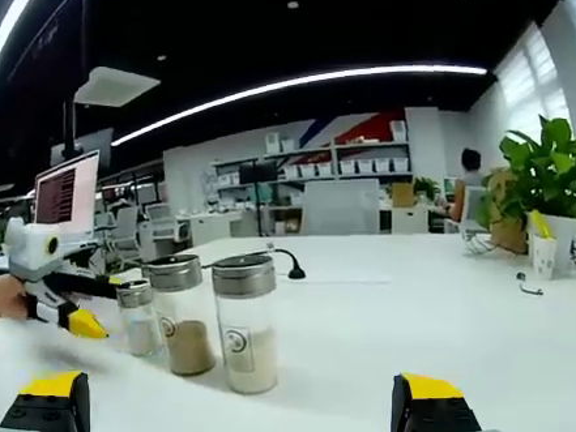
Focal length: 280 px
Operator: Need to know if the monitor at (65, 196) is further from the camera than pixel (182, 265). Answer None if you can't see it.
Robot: yes
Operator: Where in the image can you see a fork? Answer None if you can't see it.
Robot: None
